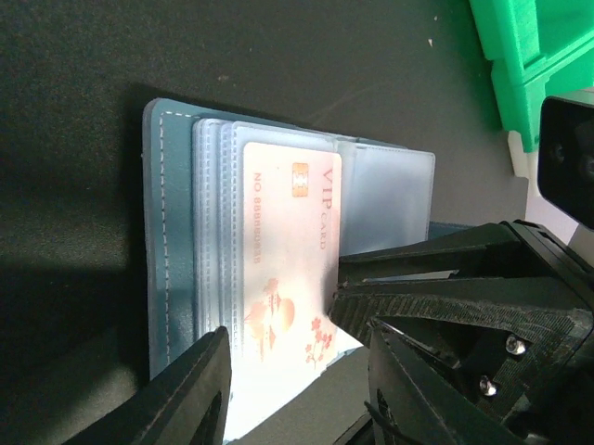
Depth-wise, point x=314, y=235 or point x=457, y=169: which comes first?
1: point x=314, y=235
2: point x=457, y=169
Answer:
1
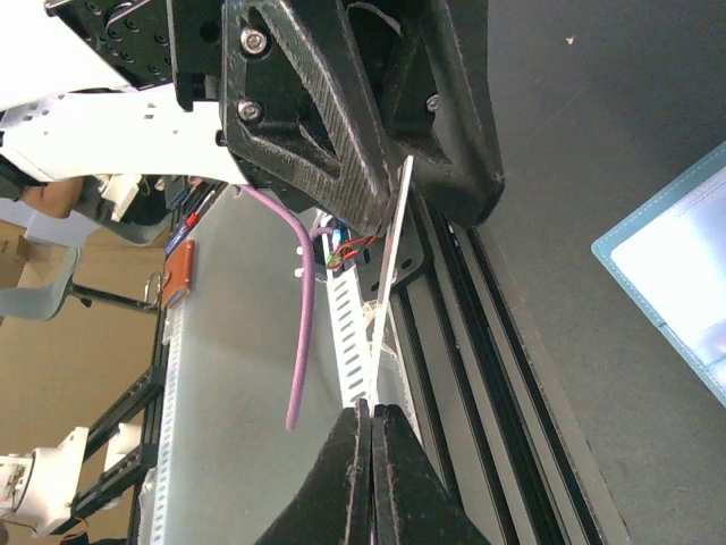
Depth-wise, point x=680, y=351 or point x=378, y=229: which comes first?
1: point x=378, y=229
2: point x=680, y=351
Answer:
1
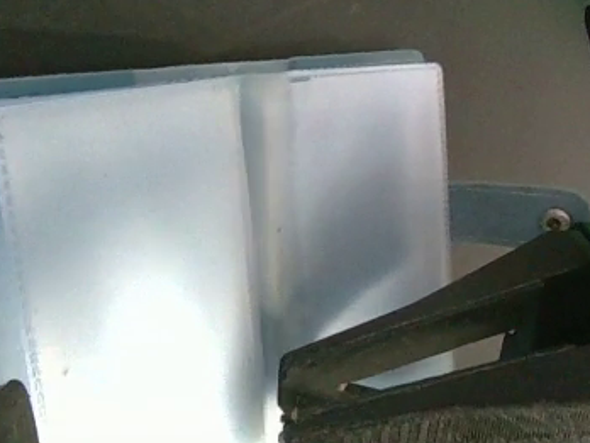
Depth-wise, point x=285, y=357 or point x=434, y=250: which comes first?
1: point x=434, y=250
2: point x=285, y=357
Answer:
2
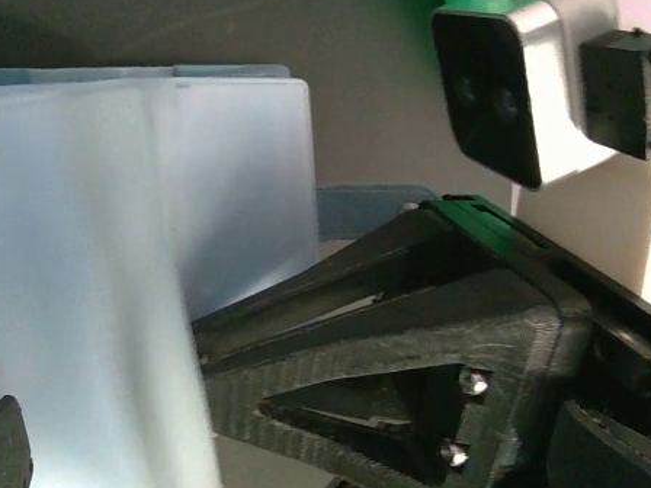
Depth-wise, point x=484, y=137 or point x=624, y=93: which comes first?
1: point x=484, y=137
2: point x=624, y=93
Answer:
2
